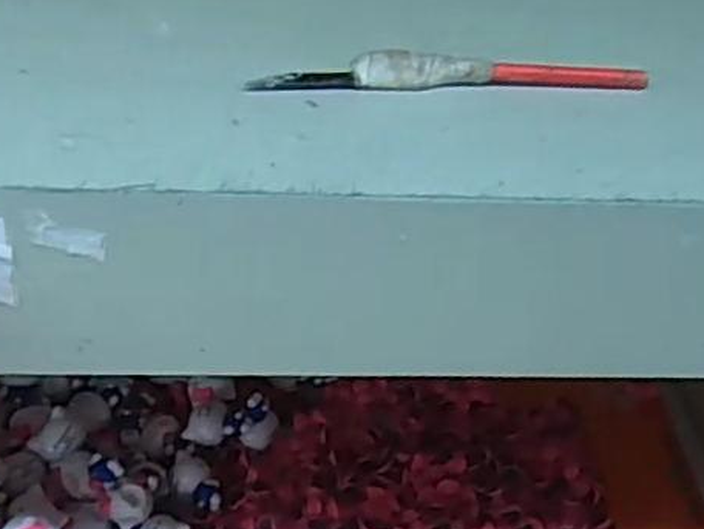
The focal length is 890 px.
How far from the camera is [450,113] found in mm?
257

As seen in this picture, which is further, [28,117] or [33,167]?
[28,117]

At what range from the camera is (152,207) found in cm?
21.7

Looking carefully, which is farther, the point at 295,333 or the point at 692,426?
the point at 692,426

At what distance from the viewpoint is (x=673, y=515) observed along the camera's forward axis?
0.479m

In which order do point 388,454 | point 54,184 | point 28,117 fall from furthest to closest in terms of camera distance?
point 388,454 → point 28,117 → point 54,184

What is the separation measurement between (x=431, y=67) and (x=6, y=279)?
0.442 ft

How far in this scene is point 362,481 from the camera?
0.471 metres

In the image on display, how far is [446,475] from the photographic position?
0.473m

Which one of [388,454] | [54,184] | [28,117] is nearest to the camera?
[54,184]

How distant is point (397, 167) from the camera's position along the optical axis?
23.1 cm

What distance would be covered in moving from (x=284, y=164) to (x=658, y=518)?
348 millimetres

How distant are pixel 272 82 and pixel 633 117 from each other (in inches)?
4.17

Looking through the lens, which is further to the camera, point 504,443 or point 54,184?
point 504,443

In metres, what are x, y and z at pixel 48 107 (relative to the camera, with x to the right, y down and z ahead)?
(-0.084, -0.044, 0.249)

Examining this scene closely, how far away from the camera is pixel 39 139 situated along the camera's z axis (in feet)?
0.761

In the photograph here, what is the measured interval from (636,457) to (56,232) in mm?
394

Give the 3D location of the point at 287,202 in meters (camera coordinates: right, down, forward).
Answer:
(-0.016, -0.015, 0.220)

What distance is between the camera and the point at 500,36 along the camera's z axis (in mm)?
301

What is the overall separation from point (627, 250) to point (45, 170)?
0.149m

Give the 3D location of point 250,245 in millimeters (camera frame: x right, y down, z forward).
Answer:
(-26, -5, 226)

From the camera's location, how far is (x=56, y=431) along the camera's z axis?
1.470ft

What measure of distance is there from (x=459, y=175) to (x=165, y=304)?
0.084 meters
